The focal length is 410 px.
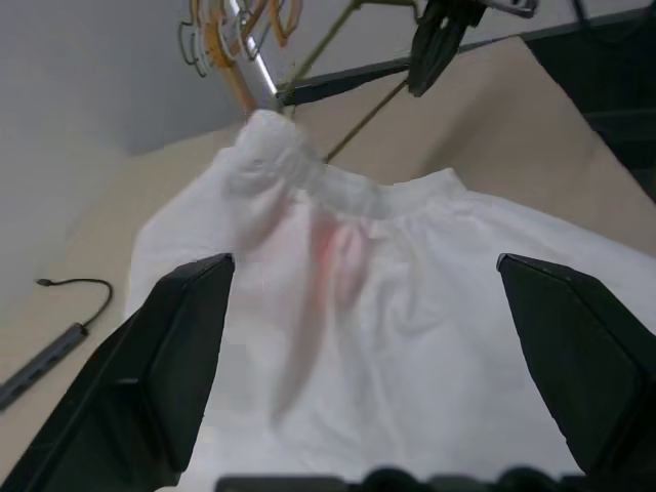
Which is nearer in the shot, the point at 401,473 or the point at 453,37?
the point at 401,473

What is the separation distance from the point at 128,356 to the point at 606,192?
41.5cm

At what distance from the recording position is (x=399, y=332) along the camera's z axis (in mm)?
322

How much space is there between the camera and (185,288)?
0.08m

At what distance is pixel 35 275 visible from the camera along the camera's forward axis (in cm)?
66.5

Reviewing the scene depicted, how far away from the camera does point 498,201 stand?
378 millimetres

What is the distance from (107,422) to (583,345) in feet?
0.26

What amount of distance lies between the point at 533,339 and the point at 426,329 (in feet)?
0.76

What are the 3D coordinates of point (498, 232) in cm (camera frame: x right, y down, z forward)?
(14.9, -1.2, 35.4)

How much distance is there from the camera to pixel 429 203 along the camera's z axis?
16.28 inches

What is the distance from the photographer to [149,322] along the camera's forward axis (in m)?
0.07

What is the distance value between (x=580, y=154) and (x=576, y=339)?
0.41 m

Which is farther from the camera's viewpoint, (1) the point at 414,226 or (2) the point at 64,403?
(1) the point at 414,226

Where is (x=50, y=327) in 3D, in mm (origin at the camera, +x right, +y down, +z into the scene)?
(-377, 111, 546)

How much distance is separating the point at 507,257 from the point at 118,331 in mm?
91

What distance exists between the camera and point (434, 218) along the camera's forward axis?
15.54 inches

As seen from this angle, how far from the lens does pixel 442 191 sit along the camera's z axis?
420mm

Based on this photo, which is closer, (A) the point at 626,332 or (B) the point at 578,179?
(A) the point at 626,332

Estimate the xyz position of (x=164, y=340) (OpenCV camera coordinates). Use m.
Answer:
(-0.026, 0.015, 0.065)

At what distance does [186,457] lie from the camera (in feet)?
0.24
